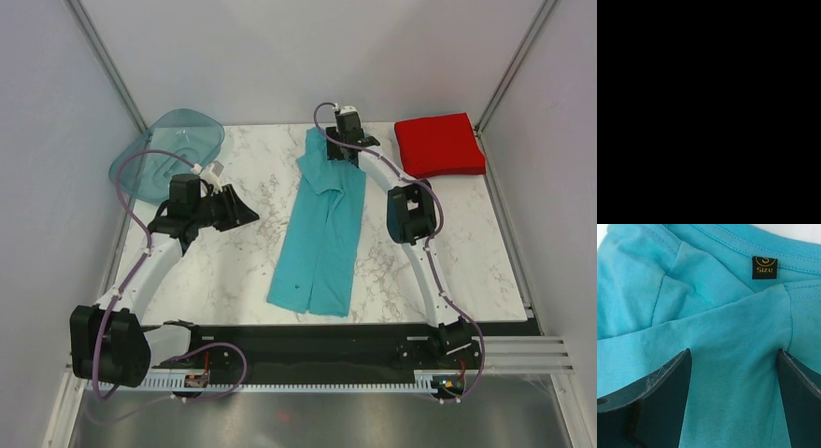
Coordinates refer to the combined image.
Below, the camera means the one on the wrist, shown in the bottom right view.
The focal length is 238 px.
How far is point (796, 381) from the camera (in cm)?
10.6
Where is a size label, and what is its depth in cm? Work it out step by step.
Position in the image: (764, 267)
Opposite edges: (753, 267), (777, 267)
Apparent size = 777 − 753 = 24 px
Physical size ≈ 1.6 cm
Depth = focal length × physical size / apparent size = 238 × 1.6 / 24 = 15.9 cm
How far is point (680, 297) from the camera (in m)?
0.160
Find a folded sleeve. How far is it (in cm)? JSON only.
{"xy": [726, 330], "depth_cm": 15.2}
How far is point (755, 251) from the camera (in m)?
0.163
